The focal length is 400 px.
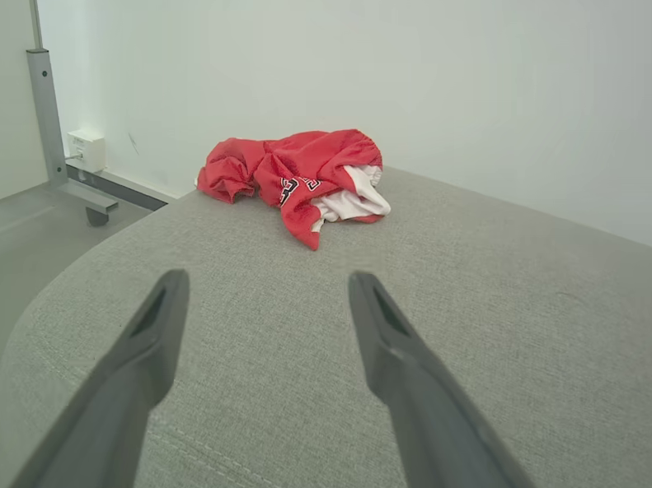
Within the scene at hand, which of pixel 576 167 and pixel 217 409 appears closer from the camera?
pixel 217 409

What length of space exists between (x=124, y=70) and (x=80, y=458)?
1.021 meters

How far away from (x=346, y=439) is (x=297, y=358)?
5.9 centimetres

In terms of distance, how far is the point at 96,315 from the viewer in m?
0.257

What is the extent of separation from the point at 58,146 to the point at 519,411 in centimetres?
102.2

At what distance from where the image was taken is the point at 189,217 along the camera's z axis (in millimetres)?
380

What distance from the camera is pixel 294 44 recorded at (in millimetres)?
747

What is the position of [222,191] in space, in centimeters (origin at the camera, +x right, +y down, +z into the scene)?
(-10.7, -5.6, 41.6)

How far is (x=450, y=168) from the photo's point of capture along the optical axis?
74.8cm

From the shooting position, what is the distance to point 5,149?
0.759 metres

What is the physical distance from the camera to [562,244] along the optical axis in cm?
43.0

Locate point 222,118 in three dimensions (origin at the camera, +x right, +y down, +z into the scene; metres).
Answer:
(-0.219, -0.269, 0.846)

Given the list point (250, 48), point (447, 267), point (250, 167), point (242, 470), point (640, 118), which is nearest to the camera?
point (242, 470)

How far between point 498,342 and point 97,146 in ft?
3.321

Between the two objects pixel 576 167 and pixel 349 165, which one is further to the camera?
pixel 576 167

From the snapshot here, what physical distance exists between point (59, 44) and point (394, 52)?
728 millimetres

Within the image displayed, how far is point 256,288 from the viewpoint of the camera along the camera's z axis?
0.990 ft

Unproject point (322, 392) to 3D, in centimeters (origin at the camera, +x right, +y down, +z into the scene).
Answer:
(-0.1, 9.0, 24.1)

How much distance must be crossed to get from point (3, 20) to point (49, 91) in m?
0.152

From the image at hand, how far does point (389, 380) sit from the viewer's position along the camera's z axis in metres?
0.080

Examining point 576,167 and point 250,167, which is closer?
point 250,167

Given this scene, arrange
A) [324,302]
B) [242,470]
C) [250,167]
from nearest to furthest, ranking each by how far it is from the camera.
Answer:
1. [242,470]
2. [324,302]
3. [250,167]

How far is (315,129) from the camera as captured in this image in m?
0.793
